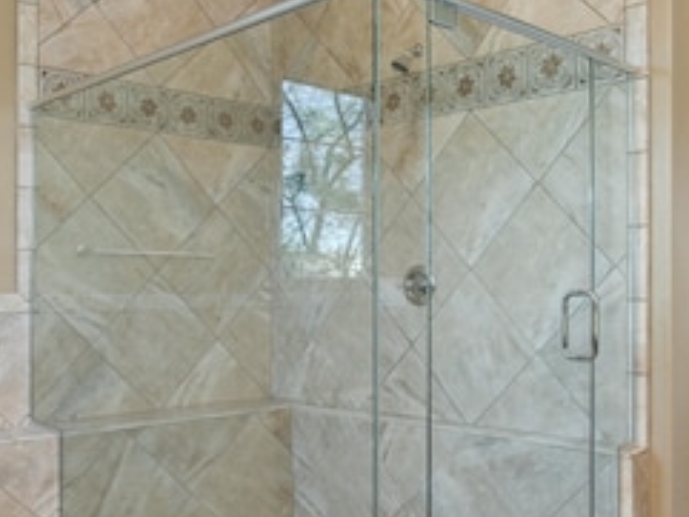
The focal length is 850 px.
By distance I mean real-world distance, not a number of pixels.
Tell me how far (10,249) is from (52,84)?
66 cm

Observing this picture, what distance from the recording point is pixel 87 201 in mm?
3236

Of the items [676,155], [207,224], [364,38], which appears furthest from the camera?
[207,224]

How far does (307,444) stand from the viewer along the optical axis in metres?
3.00

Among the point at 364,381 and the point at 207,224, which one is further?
the point at 207,224

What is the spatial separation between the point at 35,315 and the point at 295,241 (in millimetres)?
1129

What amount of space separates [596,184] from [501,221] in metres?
0.33

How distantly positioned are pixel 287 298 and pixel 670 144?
132cm

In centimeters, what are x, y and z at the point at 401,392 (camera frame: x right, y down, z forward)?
(16, 36, 228)

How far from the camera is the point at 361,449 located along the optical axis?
2545 mm

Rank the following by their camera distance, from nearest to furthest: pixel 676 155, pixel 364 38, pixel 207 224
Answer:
pixel 364 38, pixel 676 155, pixel 207 224

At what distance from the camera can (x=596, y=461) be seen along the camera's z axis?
2.60 meters

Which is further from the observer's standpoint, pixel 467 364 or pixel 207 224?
pixel 207 224

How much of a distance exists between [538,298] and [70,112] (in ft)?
6.15

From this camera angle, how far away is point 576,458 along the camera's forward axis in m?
2.62

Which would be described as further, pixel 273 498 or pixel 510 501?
pixel 273 498

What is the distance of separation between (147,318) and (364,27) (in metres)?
1.52

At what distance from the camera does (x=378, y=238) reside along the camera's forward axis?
228 cm

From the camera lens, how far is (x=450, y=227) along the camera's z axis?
8.06 feet

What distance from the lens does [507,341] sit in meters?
2.65

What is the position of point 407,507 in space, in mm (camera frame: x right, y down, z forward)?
(180, 690, 2342)

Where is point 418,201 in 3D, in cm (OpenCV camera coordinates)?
(21, -16, 234)

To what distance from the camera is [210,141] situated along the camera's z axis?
3.08 m
